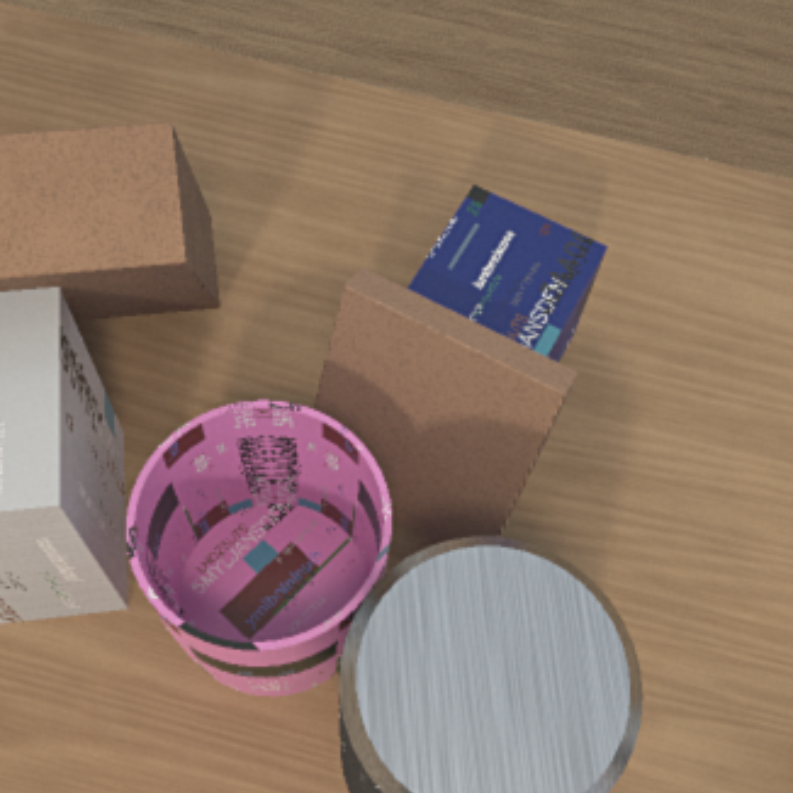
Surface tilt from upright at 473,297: 90 deg
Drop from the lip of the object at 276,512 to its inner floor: 2.9 in
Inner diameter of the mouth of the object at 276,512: 2.8 in
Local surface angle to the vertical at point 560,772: 90 deg
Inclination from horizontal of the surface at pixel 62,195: 26 deg
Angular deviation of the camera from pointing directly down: 27 deg
